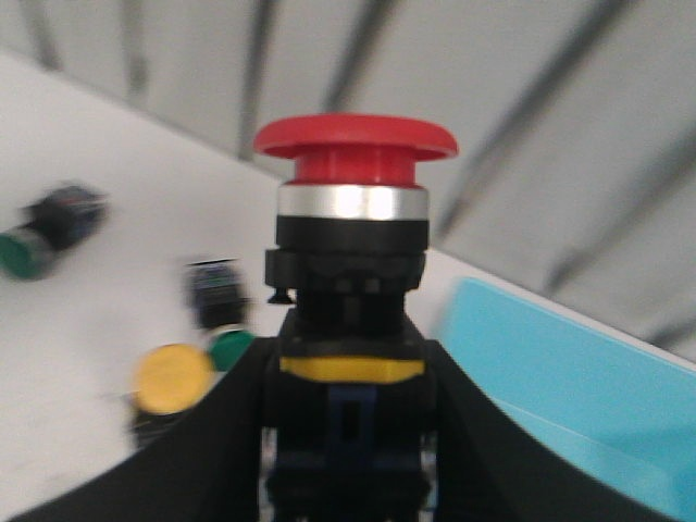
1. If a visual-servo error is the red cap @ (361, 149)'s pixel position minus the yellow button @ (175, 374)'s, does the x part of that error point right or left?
right
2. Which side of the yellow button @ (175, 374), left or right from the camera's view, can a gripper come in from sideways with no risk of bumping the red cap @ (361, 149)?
left
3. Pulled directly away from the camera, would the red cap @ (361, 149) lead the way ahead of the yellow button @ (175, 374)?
no
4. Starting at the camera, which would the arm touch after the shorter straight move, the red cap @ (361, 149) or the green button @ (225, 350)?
the red cap
